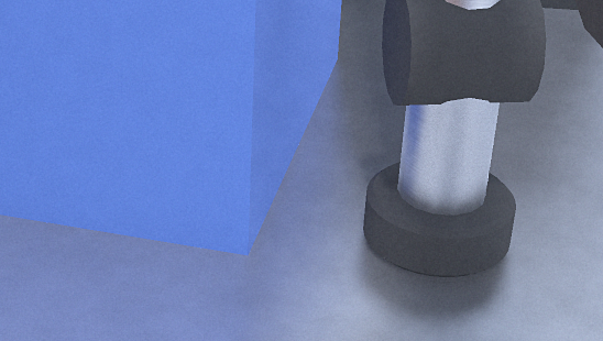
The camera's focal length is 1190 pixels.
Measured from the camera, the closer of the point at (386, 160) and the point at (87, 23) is the point at (87, 23).
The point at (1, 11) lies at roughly 0.686 meters from the camera.
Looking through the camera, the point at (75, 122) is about 0.713 meters away.
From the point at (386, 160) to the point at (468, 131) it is 0.159 meters.
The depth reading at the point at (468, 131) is 0.692 meters.
